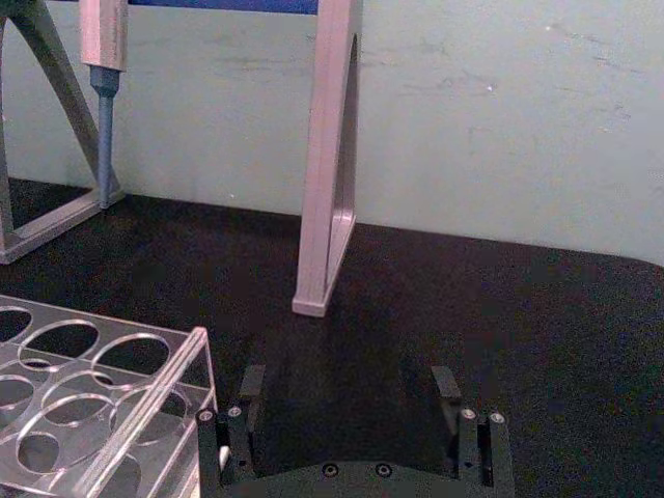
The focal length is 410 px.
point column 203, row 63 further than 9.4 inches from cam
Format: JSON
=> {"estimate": true}
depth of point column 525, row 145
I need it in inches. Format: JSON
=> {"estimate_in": 15.5}
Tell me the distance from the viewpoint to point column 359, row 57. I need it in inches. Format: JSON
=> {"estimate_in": 12.3}
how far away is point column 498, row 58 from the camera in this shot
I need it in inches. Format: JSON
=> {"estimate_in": 14.4}
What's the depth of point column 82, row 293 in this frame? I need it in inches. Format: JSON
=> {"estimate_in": 12.7}
